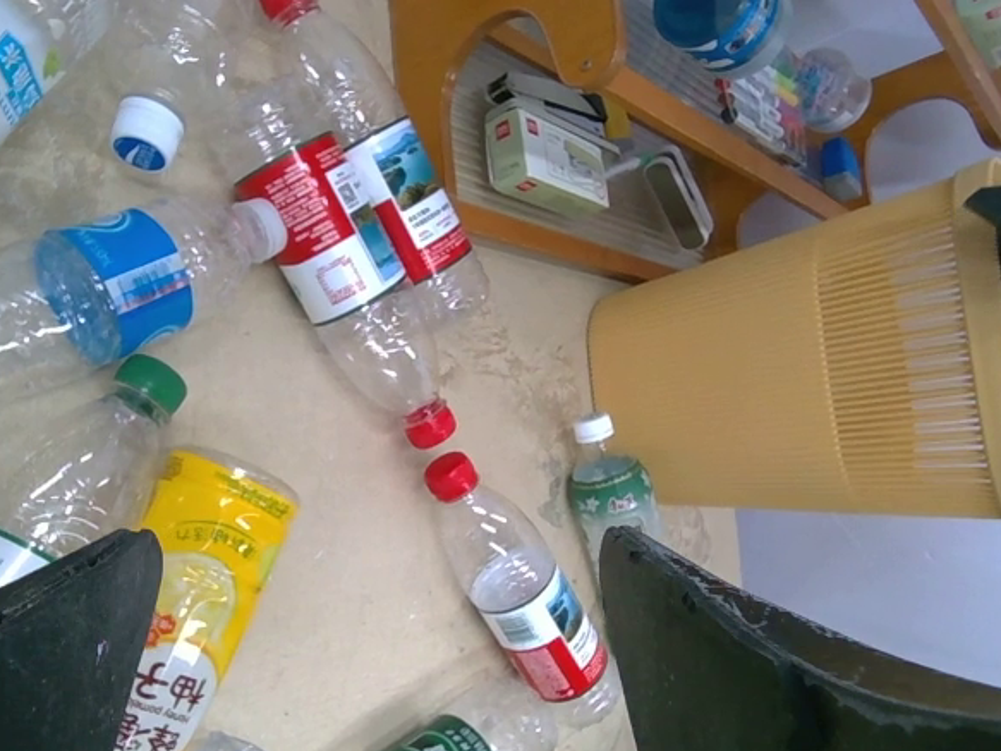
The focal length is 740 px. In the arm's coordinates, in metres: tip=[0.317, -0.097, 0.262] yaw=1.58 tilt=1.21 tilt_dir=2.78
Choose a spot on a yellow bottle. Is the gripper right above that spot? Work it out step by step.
Yellow bottle: pixel (224, 507)
Where the gripper would land: (8, 561)
Gap right in the picture ≈ 0.067 m
Gap up in the picture ≈ 0.024 m
Picture right, in the arm's axes = (cos(yaw), sin(yaw)) = (cos(1.58), sin(1.58)) = (-0.009, 1.000)
Picture up, in the arm's axes = (-sin(yaw), cos(yaw)) = (-1.000, -0.009)
Move = gap right × picture right + gap up × picture up = 0.067 × (-0.009, 1.000) + 0.024 × (-1.000, -0.009) = (-0.025, 0.067) m
Goal = tip + move = (0.317, -0.097) + (-0.025, 0.067) = (0.292, -0.030) m
Length of the move = √((-0.025)² + 0.067²) = 0.072 m
Lined up (within 0.02 m)? 0.072 ≥ 0.02, so no
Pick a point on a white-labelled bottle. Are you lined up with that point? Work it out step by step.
White-labelled bottle: pixel (507, 571)
Where the gripper would land: (8, 561)
Gap right in the picture ≈ 0.284 m
Gap up in the picture ≈ -0.001 m
Picture right, in the arm's axes = (cos(yaw), sin(yaw)) = (cos(1.58), sin(1.58)) = (-0.009, 1.000)
Picture up, in the arm's axes = (-sin(yaw), cos(yaw)) = (-1.000, -0.009)
Move = gap right × picture right + gap up × picture up = 0.284 × (-0.009, 1.000) + (-0.001) × (-1.000, -0.009) = (-0.002, 0.284) m
Goal = tip + move = (0.317, -0.097) + (-0.002, 0.284) = (0.315, 0.187) m
Length of the move = √((-0.002)² + 0.284²) = 0.284 m
Lined up (within 0.02 m)? 0.284 ≥ 0.02, so no
